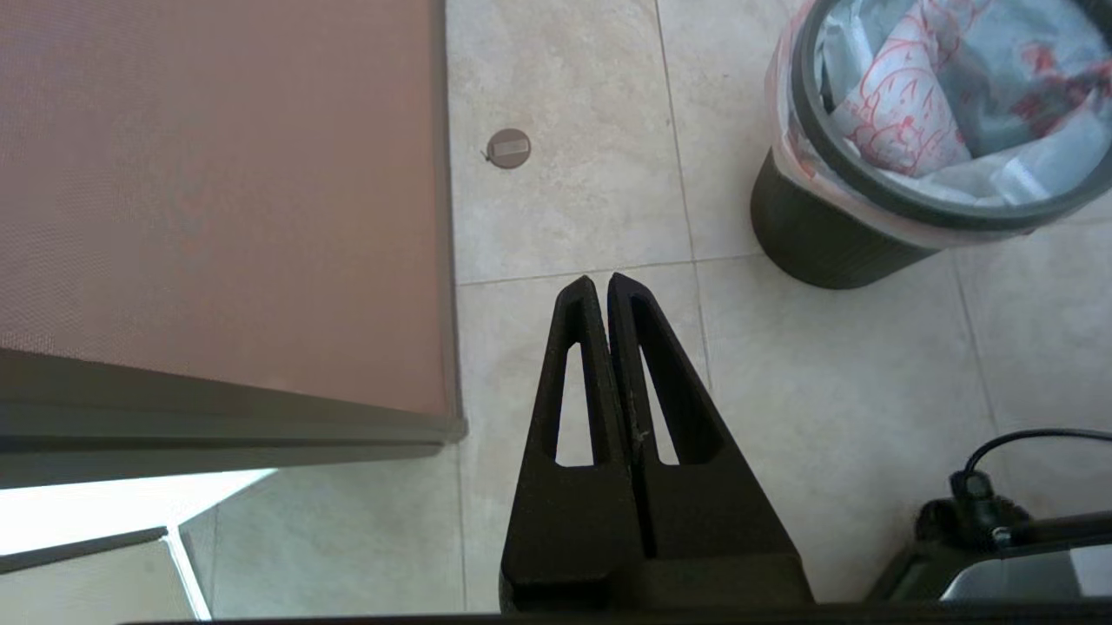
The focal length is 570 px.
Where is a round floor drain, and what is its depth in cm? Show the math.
Position in the image: (507, 148)
Endpoints: (487, 148), (530, 148)
Apparent span = 530 - 487 = 43 px
Real span: about 5.8 cm
Distance from the camera = focal length * real span / apparent span = 570 * 5.8 / 43 = 76.9 cm
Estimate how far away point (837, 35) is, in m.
0.456
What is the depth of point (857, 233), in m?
0.505
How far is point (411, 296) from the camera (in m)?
0.565
